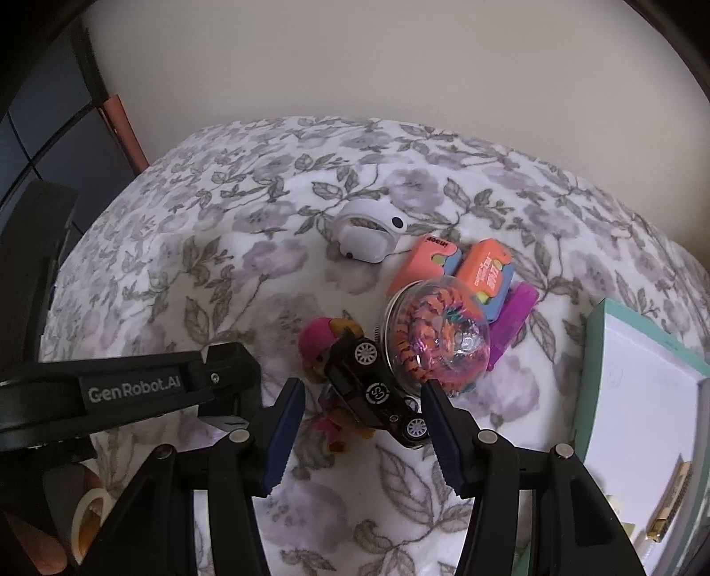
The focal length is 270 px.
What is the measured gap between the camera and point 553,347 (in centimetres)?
16.7

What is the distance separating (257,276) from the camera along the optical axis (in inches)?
9.06

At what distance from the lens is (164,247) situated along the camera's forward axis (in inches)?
10.70

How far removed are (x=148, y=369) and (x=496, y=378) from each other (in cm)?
18.6

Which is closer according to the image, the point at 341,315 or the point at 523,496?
the point at 523,496

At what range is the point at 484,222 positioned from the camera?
23.2cm

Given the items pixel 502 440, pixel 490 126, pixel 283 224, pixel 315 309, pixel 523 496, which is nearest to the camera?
pixel 502 440

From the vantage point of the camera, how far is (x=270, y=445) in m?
0.072

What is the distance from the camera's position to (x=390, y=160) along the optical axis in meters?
0.303

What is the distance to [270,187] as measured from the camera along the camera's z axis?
0.298 metres

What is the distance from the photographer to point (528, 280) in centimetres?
19.7

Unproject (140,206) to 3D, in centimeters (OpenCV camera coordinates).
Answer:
(-42.1, -20.3, 36.8)

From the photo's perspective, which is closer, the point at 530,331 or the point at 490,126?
the point at 530,331

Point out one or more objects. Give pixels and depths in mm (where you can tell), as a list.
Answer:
- black toy car (377, 390): 120 mm
- teal tray (595, 355)

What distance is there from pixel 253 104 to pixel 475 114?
19.32 inches

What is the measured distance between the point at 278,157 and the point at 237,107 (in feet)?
1.214

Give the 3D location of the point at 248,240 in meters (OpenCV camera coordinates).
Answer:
(-0.114, -0.073, 0.256)

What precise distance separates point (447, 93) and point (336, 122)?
0.646 feet
